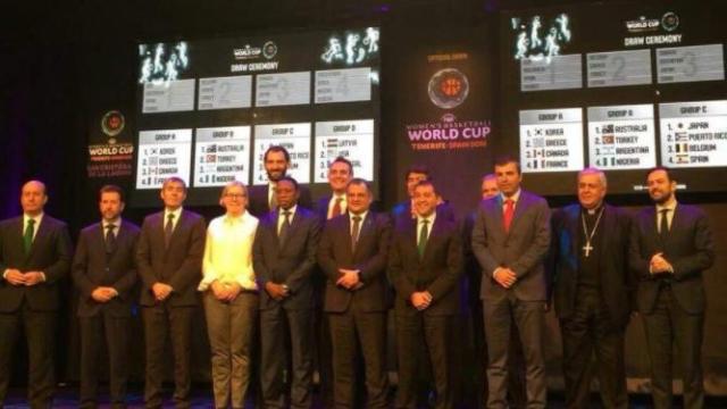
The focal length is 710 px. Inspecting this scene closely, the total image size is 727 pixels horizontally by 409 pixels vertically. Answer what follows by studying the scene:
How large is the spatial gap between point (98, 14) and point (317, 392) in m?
4.37

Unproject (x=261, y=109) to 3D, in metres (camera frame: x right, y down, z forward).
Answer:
(-0.93, -0.87, 6.53)

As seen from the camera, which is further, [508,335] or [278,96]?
[278,96]

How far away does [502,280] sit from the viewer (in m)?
4.46

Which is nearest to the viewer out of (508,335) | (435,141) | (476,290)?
(508,335)

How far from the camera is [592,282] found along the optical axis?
15.3 ft

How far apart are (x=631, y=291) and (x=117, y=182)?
4875 mm

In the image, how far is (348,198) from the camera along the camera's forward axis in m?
4.96

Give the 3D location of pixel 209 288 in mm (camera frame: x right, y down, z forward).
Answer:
(-1073, 582, 4980)

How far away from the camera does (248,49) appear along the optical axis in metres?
6.63

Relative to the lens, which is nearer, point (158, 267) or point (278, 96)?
point (158, 267)

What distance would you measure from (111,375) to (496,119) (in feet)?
12.2

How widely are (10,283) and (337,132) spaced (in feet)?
9.47

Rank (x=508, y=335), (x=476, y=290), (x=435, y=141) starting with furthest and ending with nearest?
1. (x=435, y=141)
2. (x=476, y=290)
3. (x=508, y=335)

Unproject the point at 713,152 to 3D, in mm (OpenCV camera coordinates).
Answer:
(2746, -405, 5602)

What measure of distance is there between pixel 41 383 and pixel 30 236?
110 cm

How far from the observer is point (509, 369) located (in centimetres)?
504

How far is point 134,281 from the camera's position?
17.2 ft

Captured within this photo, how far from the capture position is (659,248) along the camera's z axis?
4711 mm

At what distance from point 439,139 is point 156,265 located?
2.69m

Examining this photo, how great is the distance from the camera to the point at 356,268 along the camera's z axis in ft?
15.8

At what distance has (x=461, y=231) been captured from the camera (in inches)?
212
